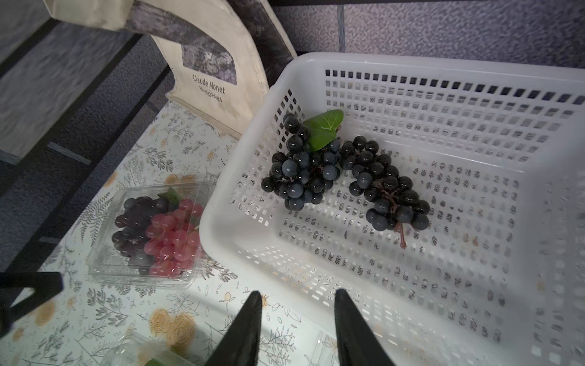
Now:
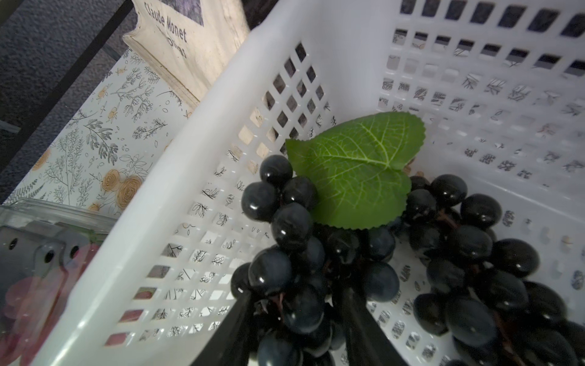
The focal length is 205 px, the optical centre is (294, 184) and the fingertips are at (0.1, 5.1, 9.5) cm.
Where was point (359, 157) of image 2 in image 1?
[320, 127]
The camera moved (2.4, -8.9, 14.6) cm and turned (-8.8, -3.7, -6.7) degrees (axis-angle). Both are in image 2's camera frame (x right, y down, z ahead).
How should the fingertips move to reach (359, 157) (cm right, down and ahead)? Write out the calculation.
In image 1: (320, 127)
Lens distortion: small, but non-square pixels can throw off triangulation
Estimated depth ~ 10.7 cm
Right of the camera = (x - centre x) * depth / focal length = (359 - 294) * 10.7 / 205 = 3.4 cm
Down from the camera = (y - centre y) * depth / focal length = (157 - 184) * 10.7 / 205 = -1.4 cm
Offset = (right, down, depth) - fingertips = (3.4, -1.4, 10.7) - (0.1, 5.1, 9.5) = (3.3, -6.5, 1.2) cm
Would closing now pinch that exact spot? no
